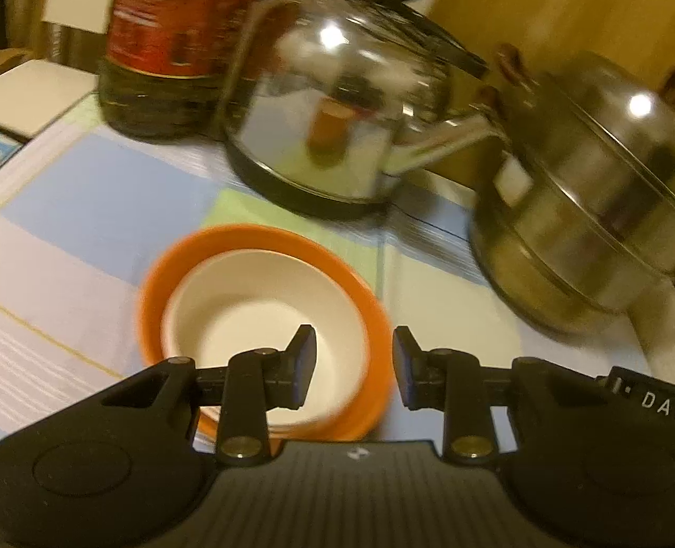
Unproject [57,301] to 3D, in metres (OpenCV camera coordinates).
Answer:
(-0.203, 0.025, 0.232)

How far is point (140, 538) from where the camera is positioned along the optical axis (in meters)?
0.04

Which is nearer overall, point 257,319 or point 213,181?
point 257,319

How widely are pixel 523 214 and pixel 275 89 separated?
0.28m

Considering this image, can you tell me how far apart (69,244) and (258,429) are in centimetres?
28.3

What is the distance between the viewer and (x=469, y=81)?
16.23 inches

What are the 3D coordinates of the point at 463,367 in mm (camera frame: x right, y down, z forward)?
(32, 24, 95)

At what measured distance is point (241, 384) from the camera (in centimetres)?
8.7

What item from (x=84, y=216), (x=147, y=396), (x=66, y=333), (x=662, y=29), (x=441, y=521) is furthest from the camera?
(x=662, y=29)

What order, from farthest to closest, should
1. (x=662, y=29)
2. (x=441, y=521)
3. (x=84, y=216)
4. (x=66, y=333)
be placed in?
(x=662, y=29) > (x=84, y=216) > (x=66, y=333) > (x=441, y=521)

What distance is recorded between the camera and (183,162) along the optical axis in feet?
1.23

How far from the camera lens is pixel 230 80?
0.38 m

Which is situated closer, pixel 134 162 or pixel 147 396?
pixel 147 396

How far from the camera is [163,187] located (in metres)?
0.34

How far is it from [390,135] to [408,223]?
134 millimetres

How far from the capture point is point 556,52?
1.317 feet

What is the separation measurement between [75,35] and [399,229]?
1.62 m

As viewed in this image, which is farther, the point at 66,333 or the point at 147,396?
the point at 66,333

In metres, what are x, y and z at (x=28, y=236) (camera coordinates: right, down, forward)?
(-0.253, -0.023, 0.247)

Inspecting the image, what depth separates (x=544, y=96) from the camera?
33.7 centimetres

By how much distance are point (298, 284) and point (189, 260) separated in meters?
0.08

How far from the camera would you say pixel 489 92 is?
1.275 ft

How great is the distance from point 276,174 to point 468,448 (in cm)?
34.0
